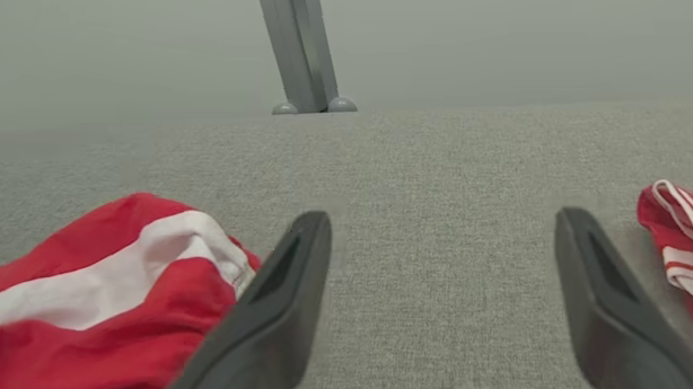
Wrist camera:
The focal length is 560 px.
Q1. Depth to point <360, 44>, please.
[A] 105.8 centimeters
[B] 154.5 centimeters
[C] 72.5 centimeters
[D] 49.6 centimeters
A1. [C]

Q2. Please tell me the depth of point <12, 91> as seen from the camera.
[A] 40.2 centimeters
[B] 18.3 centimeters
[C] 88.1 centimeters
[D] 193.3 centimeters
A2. [C]

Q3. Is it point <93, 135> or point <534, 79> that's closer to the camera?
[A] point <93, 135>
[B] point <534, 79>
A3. [A]

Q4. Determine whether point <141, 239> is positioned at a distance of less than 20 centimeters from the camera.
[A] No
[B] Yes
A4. [A]

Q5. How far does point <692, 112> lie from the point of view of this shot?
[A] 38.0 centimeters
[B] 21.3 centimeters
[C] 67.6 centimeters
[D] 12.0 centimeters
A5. [A]

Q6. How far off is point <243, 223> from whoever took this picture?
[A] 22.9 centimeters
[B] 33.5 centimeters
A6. [B]

